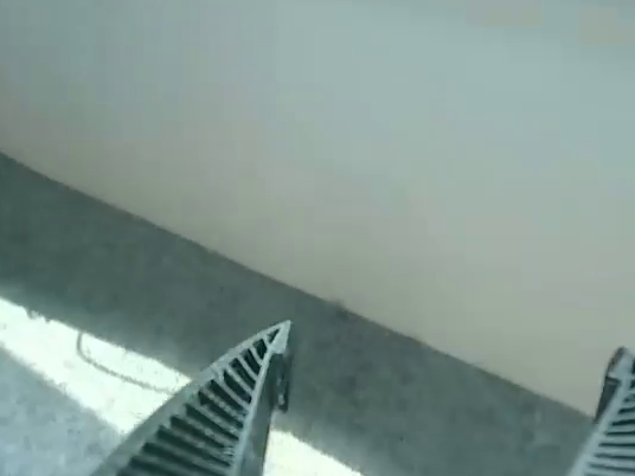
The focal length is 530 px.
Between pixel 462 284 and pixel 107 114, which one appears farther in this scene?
pixel 107 114

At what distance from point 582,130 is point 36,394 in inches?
13.20

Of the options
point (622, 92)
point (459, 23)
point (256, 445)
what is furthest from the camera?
point (459, 23)

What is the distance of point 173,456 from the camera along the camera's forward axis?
0.270 feet

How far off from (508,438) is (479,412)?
0.88 inches

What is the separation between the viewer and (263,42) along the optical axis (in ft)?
1.10

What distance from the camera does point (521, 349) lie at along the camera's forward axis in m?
0.33

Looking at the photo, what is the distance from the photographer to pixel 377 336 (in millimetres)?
376

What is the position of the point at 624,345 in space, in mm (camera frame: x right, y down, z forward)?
(175, 61, 297)

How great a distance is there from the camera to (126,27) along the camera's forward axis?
1.277ft

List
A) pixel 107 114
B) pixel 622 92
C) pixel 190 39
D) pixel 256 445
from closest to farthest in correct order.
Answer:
pixel 256 445, pixel 622 92, pixel 190 39, pixel 107 114

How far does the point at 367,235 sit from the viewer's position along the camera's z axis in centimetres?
36.0

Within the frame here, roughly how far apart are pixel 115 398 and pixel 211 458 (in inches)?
10.52

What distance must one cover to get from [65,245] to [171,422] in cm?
39.6

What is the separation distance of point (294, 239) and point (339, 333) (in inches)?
3.01

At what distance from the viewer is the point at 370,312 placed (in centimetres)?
38.7

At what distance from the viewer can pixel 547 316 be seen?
0.32m

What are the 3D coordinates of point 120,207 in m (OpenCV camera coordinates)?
(-0.176, -0.027, 0.490)

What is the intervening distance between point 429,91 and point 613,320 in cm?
16.5

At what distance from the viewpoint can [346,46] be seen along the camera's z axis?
0.31m

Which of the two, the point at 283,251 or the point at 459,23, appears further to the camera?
the point at 283,251

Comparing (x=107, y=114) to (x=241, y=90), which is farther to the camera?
(x=107, y=114)

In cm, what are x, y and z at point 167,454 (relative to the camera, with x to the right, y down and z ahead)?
(-2.3, 3.3, 8.2)
